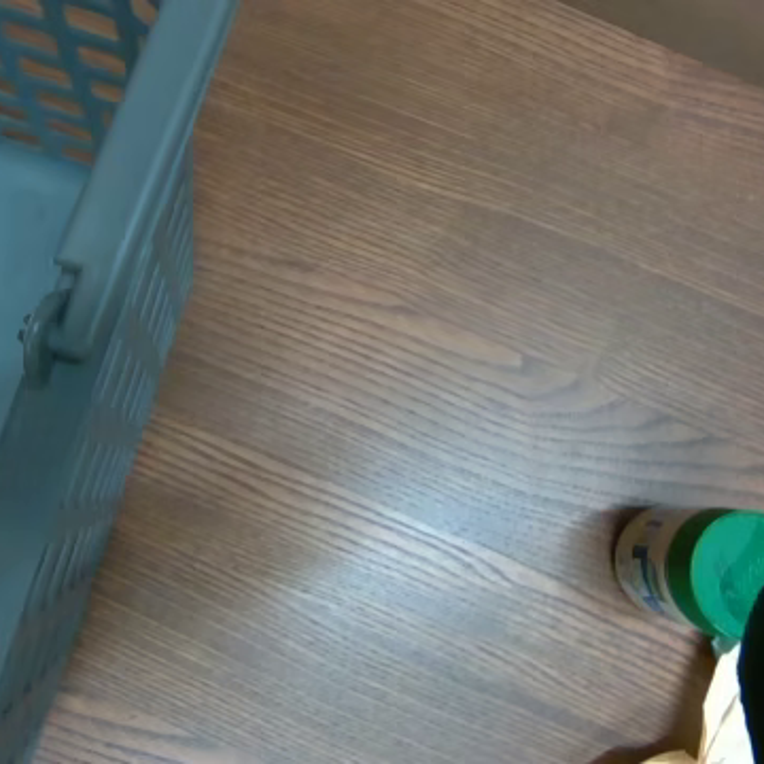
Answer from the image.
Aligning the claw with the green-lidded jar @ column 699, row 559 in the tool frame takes 15.6 centimetres right and 12.2 centimetres down.
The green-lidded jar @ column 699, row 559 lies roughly 25.3 centimetres from the fingertips.
